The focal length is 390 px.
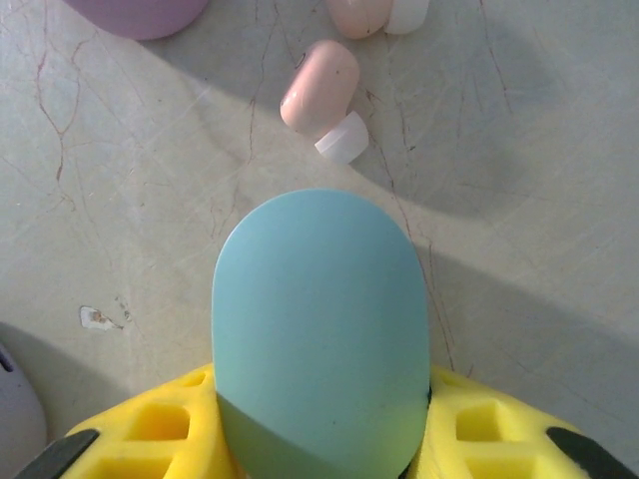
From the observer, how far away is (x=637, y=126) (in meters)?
0.09

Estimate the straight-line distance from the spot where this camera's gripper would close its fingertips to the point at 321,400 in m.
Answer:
0.03

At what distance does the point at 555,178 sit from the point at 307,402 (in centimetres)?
7.8

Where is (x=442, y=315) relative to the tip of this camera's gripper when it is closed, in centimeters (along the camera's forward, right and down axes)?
(0.2, 3.0, -1.7)

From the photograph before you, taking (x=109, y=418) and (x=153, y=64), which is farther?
(x=153, y=64)

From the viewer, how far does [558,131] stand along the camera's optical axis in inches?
3.71

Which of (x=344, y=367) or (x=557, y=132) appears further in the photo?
(x=557, y=132)

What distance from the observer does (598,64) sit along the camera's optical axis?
0.09 metres

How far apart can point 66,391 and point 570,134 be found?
141 millimetres

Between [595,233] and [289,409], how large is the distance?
0.271ft

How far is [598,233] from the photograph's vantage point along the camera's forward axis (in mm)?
94

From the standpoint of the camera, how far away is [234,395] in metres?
0.07

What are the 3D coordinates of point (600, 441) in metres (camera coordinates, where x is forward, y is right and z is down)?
(0.093, 0.068, 0.048)

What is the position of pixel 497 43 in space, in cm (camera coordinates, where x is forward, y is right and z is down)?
(9.5, 4.5, -4.8)

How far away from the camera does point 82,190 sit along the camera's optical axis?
10.0 centimetres

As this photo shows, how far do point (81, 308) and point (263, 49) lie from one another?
0.264ft

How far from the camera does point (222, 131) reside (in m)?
0.10

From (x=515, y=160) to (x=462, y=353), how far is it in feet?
0.16

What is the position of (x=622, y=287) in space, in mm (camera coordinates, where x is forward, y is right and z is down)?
(93, 74, 11)

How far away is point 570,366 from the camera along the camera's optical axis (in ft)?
0.31

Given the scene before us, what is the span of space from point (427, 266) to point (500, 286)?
1.8 cm

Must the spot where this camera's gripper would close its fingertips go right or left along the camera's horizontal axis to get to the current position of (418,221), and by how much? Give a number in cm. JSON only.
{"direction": "right", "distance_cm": 2.4}

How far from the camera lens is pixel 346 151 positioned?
0.09 metres

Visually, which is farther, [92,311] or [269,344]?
[92,311]
